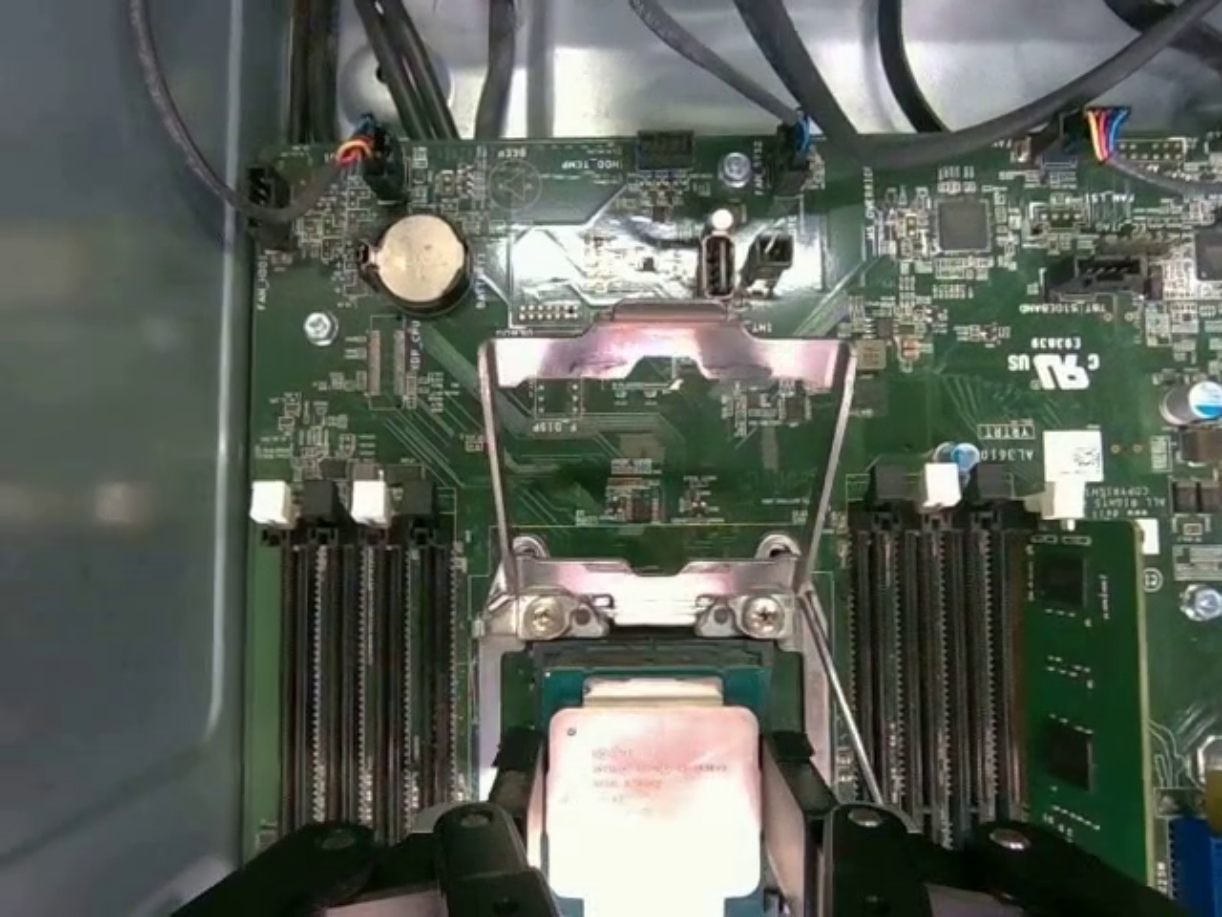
- true width of the chip at pixel (961, 214): 1cm
- the green board at pixel (655, 469) depth estimate: 17cm
- the motherboard at pixel (1012, 304) depth estimate: 17cm
